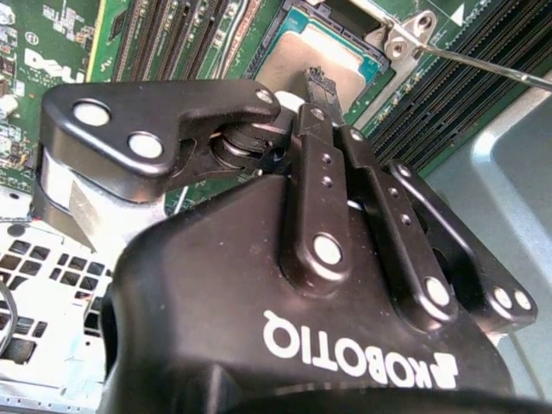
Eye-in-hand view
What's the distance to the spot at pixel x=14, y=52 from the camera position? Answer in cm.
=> Depth: 14.7 centimetres.
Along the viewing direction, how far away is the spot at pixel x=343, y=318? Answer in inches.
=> Close to 2.4 inches.
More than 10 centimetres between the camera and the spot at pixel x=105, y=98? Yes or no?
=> no
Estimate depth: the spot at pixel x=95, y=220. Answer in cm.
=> Roughly 6.8 centimetres from the viewpoint.
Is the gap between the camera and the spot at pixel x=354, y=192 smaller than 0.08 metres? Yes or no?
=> no
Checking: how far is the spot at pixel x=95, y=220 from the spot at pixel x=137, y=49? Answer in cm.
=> 10.4 centimetres
